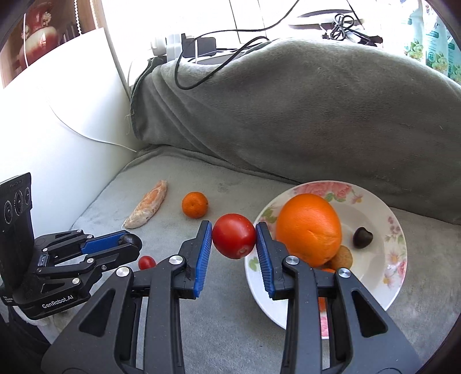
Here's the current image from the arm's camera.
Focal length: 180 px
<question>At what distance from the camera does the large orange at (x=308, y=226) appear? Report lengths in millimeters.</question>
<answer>Approx. 132 mm.</answer>
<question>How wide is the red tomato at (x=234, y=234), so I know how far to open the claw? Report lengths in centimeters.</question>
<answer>Approx. 3.0 cm.</answer>
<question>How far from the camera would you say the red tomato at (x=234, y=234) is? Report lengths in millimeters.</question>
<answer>Approx. 109 mm.</answer>
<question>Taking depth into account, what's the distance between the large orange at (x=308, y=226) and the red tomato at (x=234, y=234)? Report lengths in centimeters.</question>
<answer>Approx. 6.5 cm.</answer>
